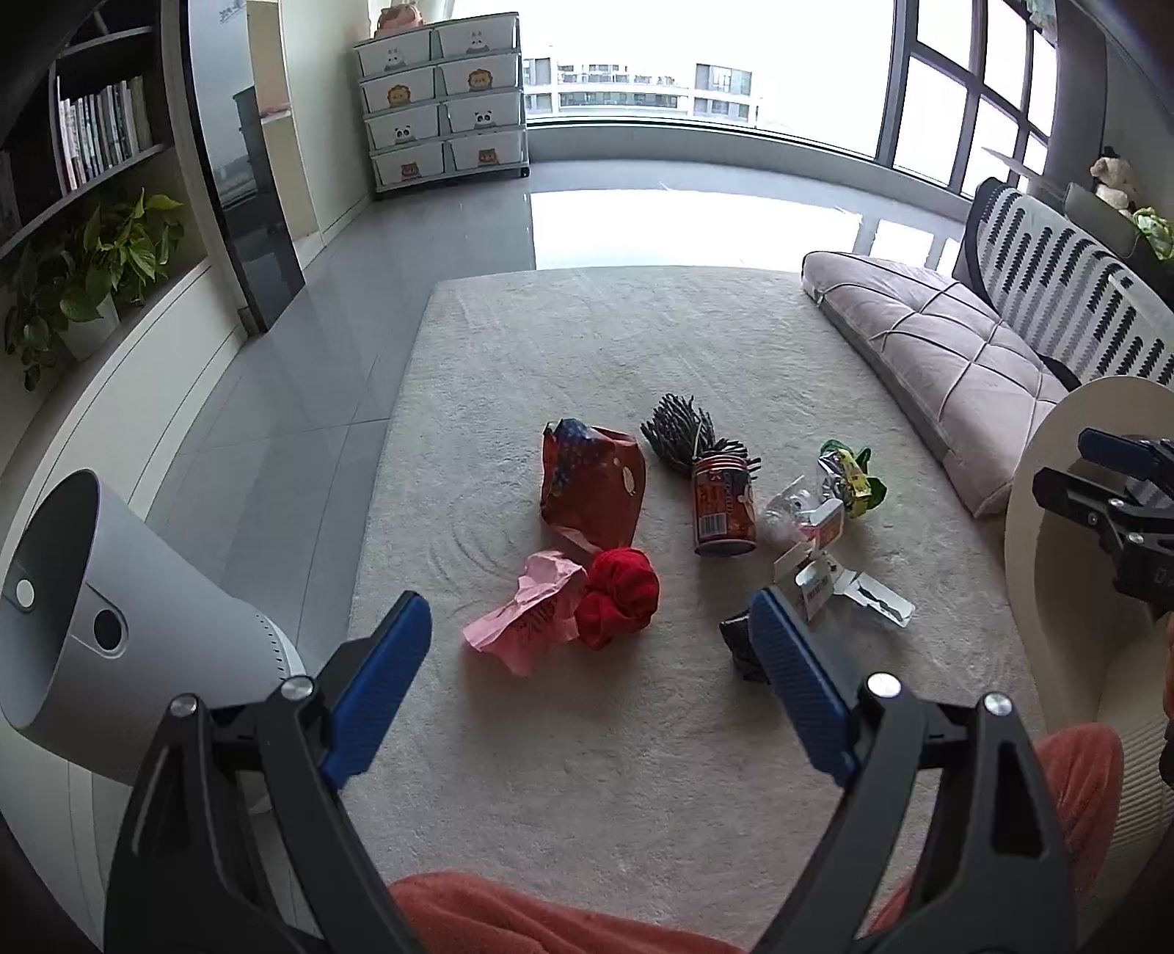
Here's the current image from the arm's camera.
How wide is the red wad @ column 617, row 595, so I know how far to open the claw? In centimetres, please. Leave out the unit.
6.1
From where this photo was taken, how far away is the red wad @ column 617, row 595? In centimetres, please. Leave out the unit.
35.9
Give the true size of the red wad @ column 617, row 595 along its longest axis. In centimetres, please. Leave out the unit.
8.7
